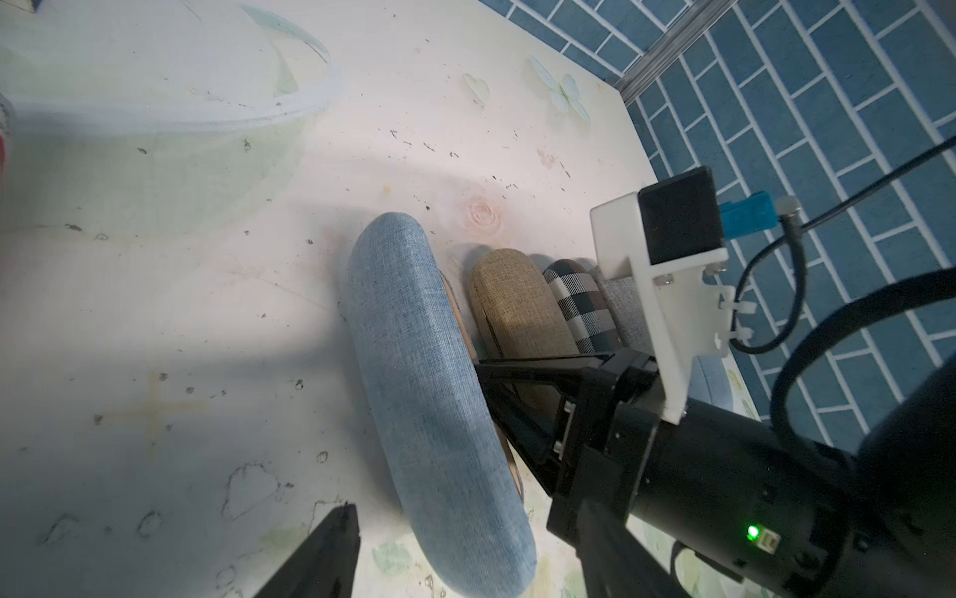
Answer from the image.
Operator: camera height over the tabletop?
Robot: It's 7.3 inches up.
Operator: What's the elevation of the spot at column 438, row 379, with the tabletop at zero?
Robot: Its height is 2.9 inches.
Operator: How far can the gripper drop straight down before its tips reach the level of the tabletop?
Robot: The tips are 3.8 inches up.
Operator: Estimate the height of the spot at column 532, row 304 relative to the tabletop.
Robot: Its height is 1.5 inches.
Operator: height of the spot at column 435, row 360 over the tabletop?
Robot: Its height is 2.9 inches.
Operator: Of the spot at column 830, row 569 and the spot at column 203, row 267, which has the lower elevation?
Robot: The spot at column 203, row 267 is lower.
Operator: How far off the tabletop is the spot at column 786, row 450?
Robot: Its height is 5.6 inches.
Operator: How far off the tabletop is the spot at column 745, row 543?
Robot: It's 4.9 inches up.
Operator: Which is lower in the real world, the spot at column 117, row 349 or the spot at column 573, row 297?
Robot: It's the spot at column 117, row 349.
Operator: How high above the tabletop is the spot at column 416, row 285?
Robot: Its height is 2.8 inches.
